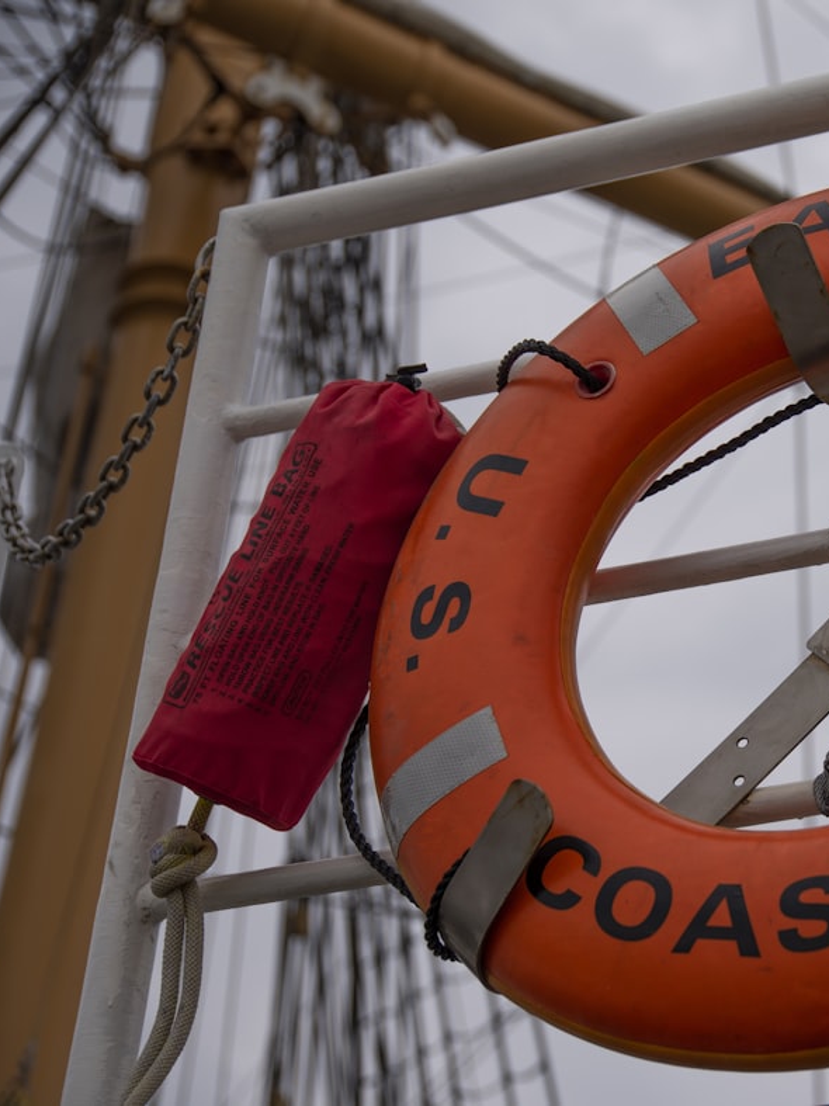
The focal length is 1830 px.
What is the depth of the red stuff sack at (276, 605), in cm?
153.9
